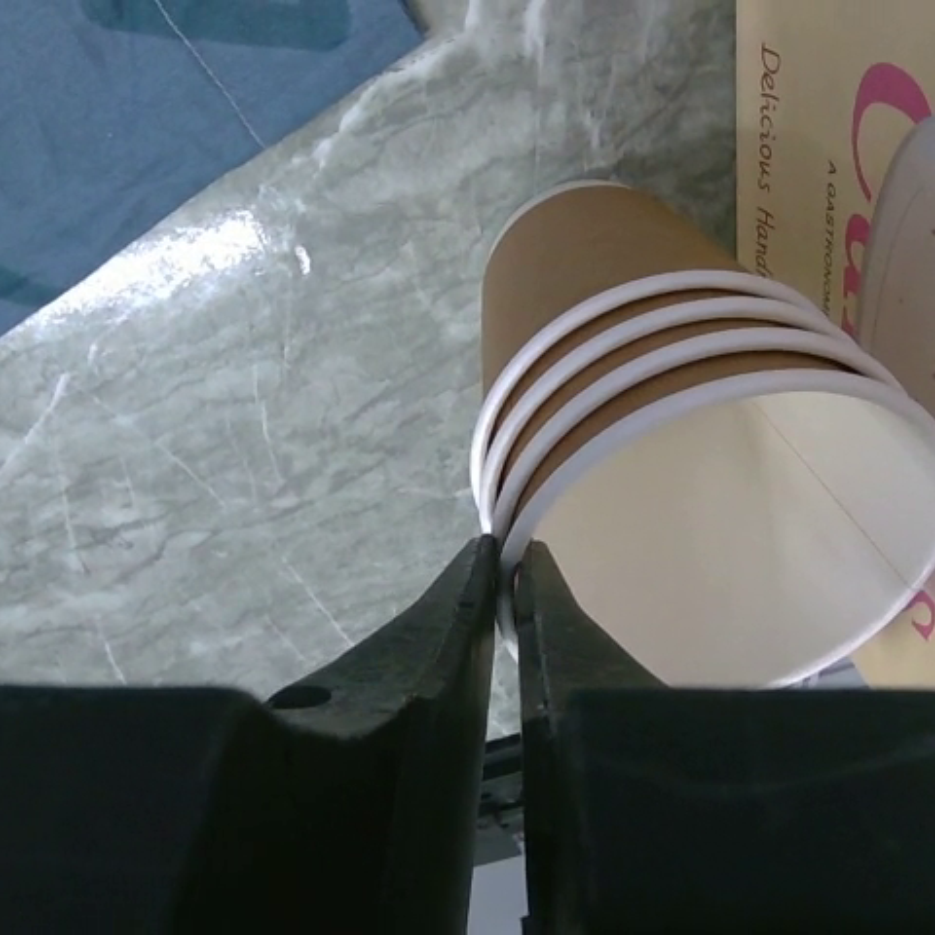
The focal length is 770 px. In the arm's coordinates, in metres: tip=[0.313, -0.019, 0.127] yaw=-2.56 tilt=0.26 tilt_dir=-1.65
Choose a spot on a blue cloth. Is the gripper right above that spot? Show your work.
Blue cloth: at (61, 125)
Spot straight below the gripper: (459, 293)
Offset right in the picture ≈ -0.095 m
Offset up in the picture ≈ 0.057 m
Picture right, in the arm's axes = (cos(yaw), sin(yaw)) = (cos(-2.56), sin(-2.56)) = (-0.836, -0.549)
Picture up, in the arm's axes = (-sin(yaw), cos(yaw)) = (0.549, -0.836)
Move = offset right · picture right + offset up · picture up = -0.095 · (-0.836, -0.549) + 0.057 · (0.549, -0.836) = (0.111, 0.005) m
Target = tip + move = (0.313, -0.019) + (0.111, 0.005) = (0.424, -0.014) m
Distance to move = √(0.111² + 0.005²) = 0.111 m
Lined up (within 0.02 m)? 0.111 ≥ 0.02, so no
